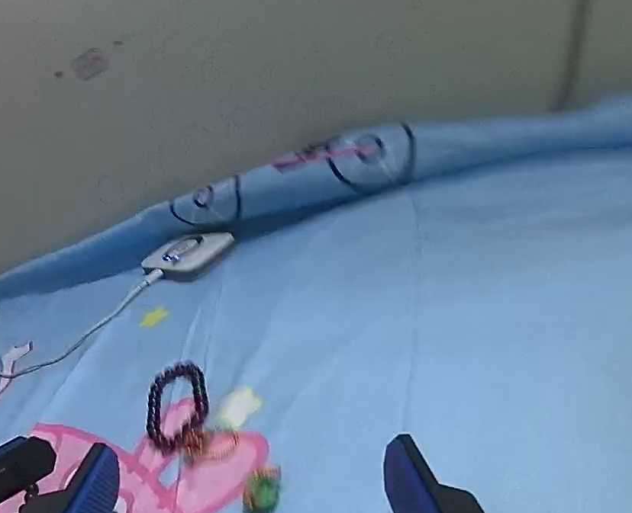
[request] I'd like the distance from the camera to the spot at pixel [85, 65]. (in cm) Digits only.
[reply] 37.8
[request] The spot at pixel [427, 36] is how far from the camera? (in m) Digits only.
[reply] 0.323
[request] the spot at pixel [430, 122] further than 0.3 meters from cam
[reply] Yes
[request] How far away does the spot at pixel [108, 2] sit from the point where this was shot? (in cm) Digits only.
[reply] 33.9
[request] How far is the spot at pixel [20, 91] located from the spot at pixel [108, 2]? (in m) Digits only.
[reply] 0.147
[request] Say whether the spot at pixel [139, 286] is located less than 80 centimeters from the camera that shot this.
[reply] Yes
